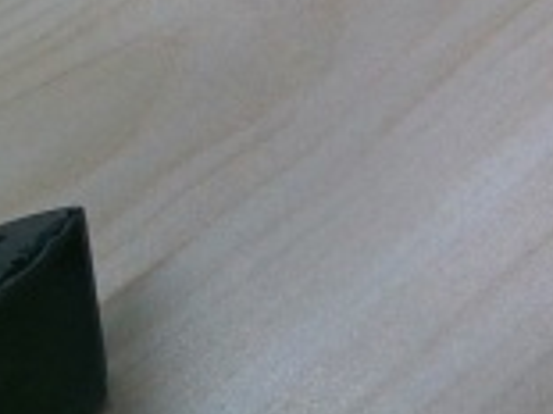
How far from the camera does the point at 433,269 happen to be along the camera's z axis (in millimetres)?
105

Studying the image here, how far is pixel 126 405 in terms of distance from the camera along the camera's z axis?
0.339 feet

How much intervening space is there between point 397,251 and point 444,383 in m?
0.02

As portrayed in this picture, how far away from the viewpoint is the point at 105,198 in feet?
0.38

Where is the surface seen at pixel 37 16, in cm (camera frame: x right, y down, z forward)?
(-3.8, -3.1, 13.2)

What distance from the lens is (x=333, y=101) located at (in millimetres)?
118

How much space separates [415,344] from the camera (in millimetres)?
101

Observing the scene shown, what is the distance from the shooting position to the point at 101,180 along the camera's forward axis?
11.8 centimetres

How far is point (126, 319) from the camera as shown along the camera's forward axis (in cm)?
10.8

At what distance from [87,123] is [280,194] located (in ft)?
0.10

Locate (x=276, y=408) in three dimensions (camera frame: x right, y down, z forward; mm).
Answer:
(0, 26, 100)

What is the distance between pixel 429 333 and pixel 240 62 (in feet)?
0.17

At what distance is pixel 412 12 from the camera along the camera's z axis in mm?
123

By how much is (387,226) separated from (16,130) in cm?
5.8

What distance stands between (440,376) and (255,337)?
0.03 m

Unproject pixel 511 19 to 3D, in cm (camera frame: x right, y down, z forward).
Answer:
(3.8, -3.0, 12.0)

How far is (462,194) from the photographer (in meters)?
0.11
